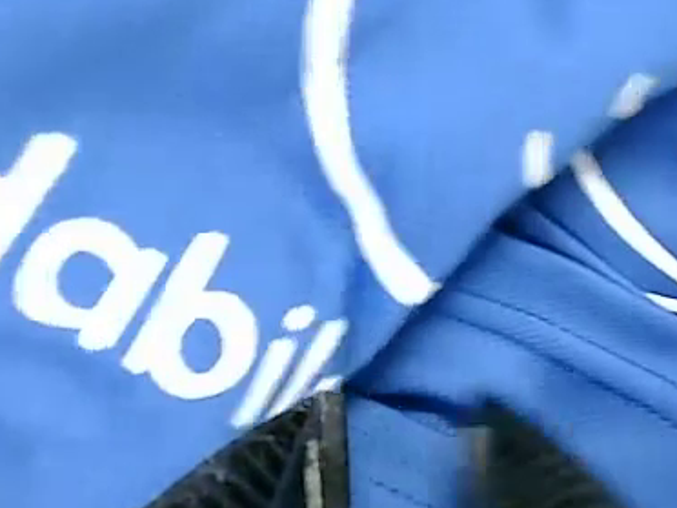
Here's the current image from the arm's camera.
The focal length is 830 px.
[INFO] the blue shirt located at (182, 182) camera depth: 12.0 cm
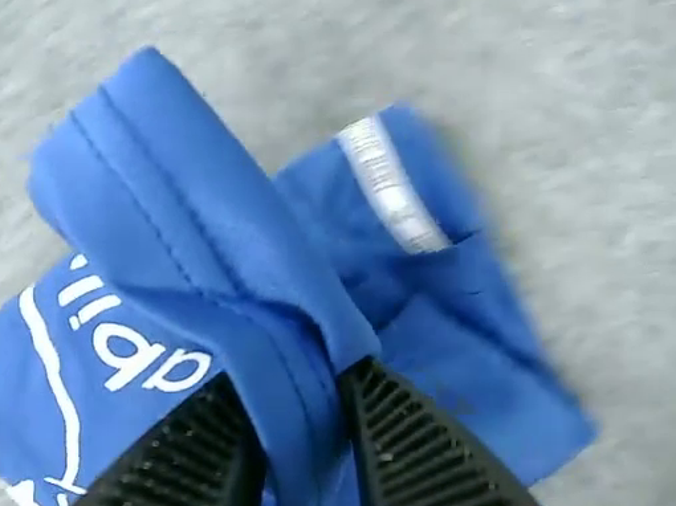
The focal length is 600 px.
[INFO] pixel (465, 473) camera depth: 8.9 cm
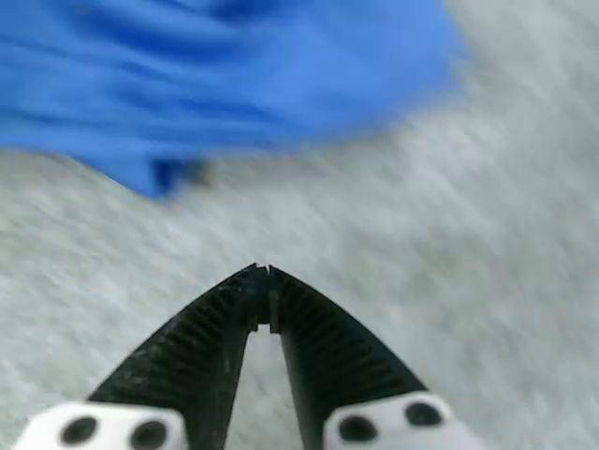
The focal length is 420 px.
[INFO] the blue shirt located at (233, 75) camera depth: 13.9 cm
